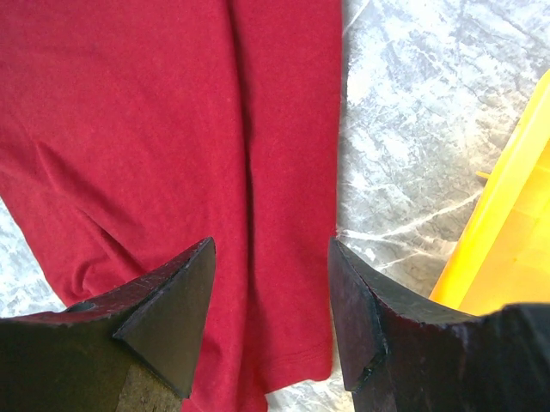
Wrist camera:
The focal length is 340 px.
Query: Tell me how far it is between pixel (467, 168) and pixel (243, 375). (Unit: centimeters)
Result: 22.2 centimeters
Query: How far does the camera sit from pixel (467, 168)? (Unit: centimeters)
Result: 21.1 centimeters
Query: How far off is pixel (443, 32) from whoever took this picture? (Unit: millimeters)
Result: 203 millimeters
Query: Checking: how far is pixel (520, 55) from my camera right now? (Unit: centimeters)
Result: 19.4 centimeters
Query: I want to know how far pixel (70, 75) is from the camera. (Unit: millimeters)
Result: 293 millimeters
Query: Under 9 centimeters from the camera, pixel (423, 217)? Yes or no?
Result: No
